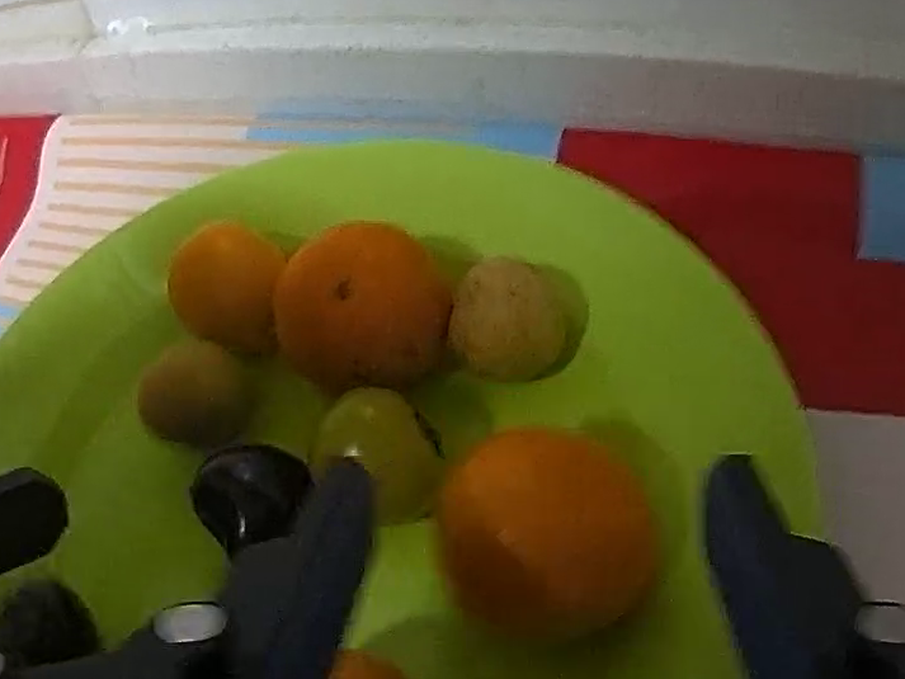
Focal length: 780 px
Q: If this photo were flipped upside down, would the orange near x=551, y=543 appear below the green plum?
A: No
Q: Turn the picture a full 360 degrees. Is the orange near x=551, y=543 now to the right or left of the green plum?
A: Right
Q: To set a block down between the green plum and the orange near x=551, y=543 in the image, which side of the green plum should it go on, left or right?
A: Right
